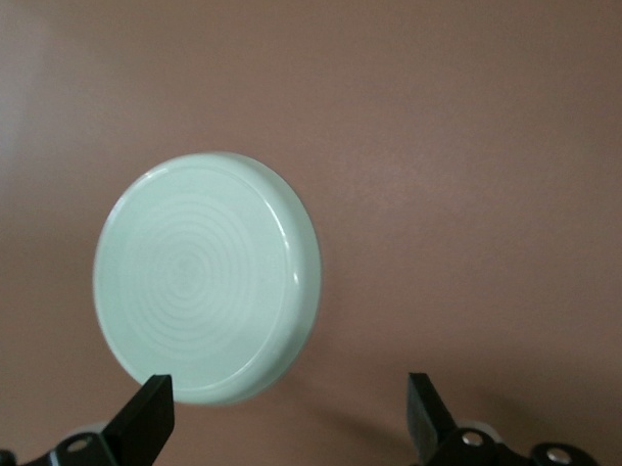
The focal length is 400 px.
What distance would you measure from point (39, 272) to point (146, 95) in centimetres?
18.2

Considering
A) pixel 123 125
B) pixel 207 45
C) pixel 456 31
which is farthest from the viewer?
pixel 123 125

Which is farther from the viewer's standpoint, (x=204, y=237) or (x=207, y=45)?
(x=207, y=45)

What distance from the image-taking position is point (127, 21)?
33.9 cm

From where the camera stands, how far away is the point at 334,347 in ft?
0.823

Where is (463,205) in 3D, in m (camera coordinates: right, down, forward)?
(0.089, -0.016, 0.230)

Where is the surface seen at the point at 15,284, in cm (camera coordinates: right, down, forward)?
(-26.6, 4.7, 35.7)

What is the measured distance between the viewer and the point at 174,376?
269 millimetres

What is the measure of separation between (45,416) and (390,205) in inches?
13.01

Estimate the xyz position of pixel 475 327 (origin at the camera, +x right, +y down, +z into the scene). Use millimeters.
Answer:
(93, 53, 222)

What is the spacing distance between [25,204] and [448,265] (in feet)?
1.213

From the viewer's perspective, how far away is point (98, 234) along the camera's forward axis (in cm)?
33.0

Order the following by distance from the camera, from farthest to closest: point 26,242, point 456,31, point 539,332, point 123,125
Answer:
point 26,242 > point 123,125 > point 456,31 > point 539,332

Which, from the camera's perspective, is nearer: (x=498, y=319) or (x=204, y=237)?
(x=498, y=319)

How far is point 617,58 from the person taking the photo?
20.9cm

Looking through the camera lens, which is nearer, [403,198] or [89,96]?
[403,198]

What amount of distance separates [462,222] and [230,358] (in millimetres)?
167

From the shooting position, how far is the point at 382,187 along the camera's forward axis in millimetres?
249

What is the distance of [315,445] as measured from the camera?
0.249 m

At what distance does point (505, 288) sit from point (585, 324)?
42 mm

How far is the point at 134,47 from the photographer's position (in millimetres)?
334

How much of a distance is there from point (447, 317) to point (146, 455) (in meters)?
0.167

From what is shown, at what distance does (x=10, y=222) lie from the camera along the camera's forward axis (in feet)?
1.202
